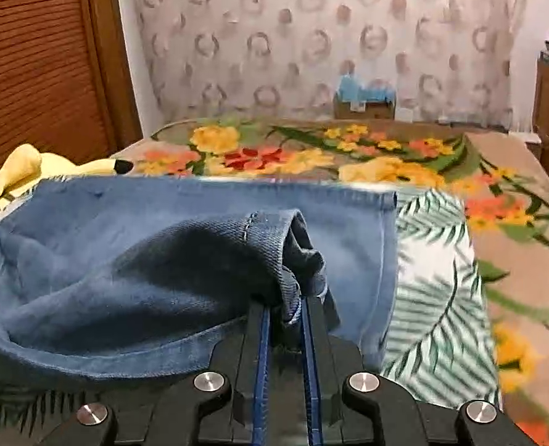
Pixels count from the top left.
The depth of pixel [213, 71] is 2.12 m.
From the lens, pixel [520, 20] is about 1.56 m away.
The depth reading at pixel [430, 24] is 1.73 m.
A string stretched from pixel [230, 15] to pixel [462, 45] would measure 1.25 m.
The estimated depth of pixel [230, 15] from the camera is 1.93 m.
